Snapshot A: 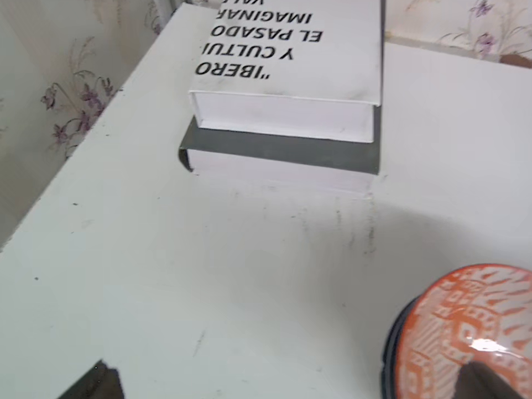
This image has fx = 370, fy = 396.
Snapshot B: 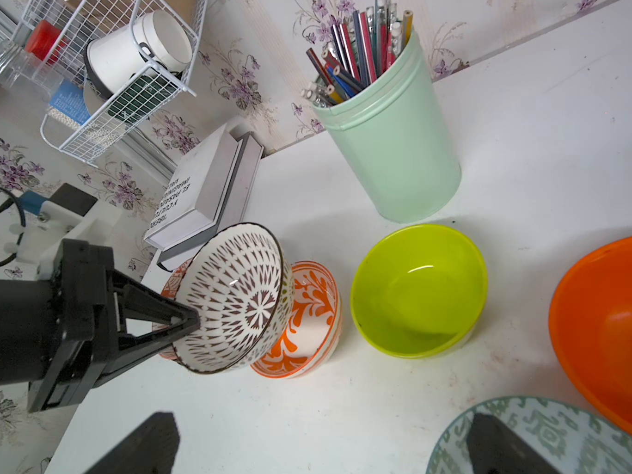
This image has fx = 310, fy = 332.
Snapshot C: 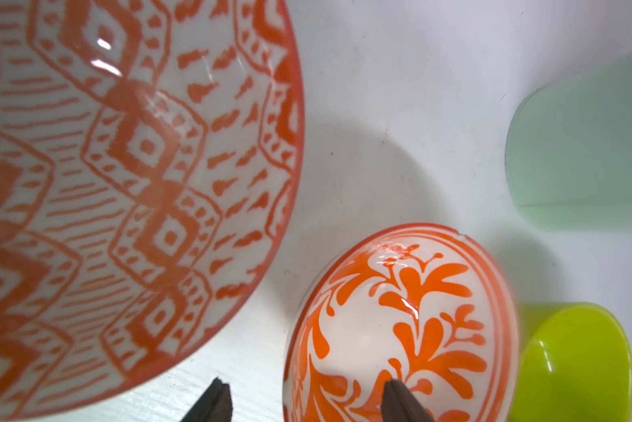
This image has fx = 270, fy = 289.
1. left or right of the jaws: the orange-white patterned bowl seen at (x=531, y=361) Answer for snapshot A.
Right.
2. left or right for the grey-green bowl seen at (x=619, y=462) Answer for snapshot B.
Right.
